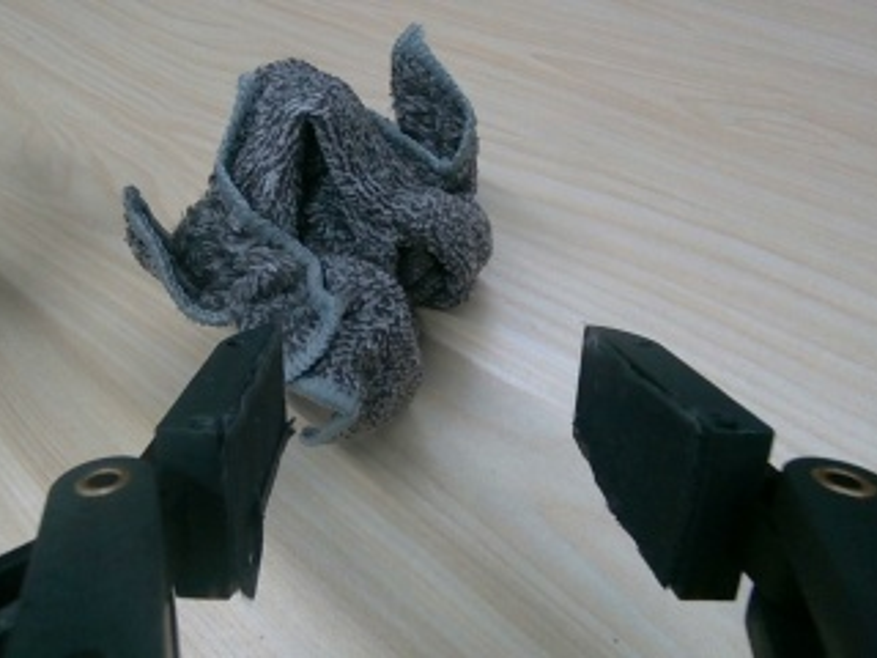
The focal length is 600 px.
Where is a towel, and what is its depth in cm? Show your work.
Location: (330, 248)
Edge pixels: (234, 326), (468, 102)
Size in the image = √((468 − 234)² + (326 − 102)²) = 324 px
Physical size ≈ 10.6 cm
Depth = focal length × physical size ÷ size in the image = 600 × 10.6 ÷ 324 = 19.6 cm
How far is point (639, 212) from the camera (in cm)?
23.0
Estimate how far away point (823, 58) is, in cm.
26.4
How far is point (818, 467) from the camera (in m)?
0.067
